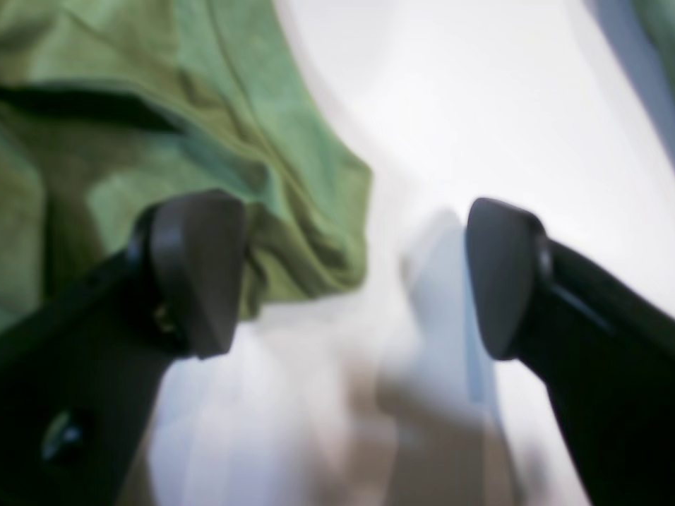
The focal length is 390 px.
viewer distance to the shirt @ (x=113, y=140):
0.108 m
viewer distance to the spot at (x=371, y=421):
0.115 m
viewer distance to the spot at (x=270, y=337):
0.121 m
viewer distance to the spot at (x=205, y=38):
0.111 m
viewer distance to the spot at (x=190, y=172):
0.107 m
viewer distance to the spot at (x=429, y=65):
0.125 m
